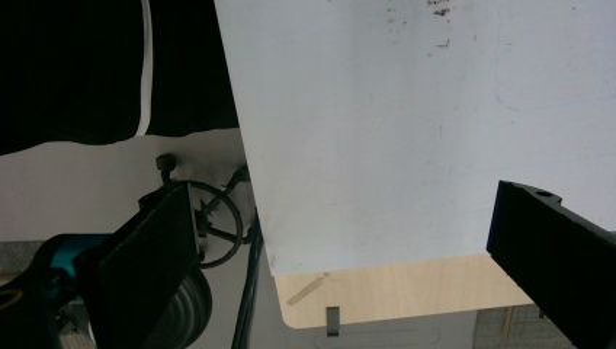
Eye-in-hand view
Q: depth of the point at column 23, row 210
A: Relative to the camera, the point at column 23, row 210 sits at a depth of 1230 millimetres.
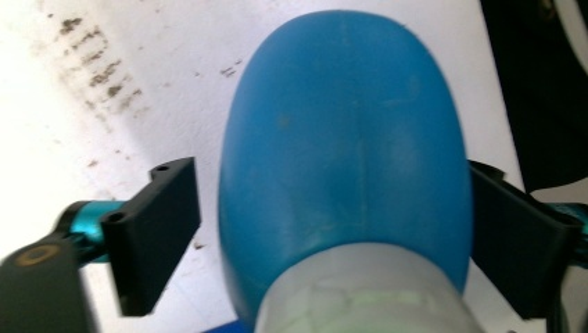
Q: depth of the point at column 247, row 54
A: Relative to the camera, the point at column 247, row 54 sits at a depth of 198 millimetres.
